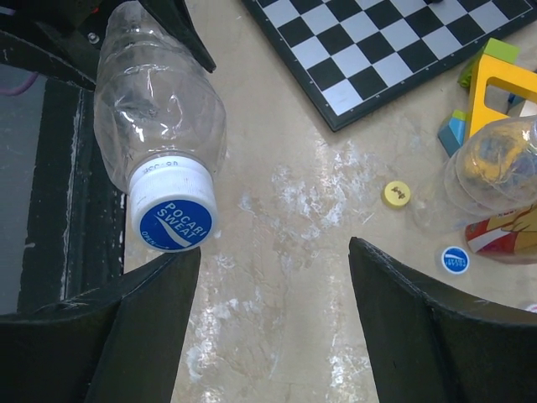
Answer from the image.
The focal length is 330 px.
**Is the yellow cap located at 396,193 the wrong answer to 'which is more to the left in this image, the yellow cap located at 396,193 or the white cap located at 174,213?'**
Yes.

**Pulled directly away from the camera, would the white cap located at 174,213 lead the way ahead of the yellow cap located at 396,193?**
No.

**To move the view from the yellow cap located at 396,193 over to the bottle located at 159,125, should the frame pan left or right?**
Left.

**Which side edge, left or right, would the white cap located at 174,213 leave the frame through if it took the longest horizontal path out?**
Right.

**With pixel rows counted downward from the top edge, which has the larger row number, the bottle located at 159,125 or the white cap located at 174,213?**
The white cap.

**Suppose the bottle located at 159,125 moved straight down the image without any sideways drift. Would it end up in the right half of the frame?**
No.

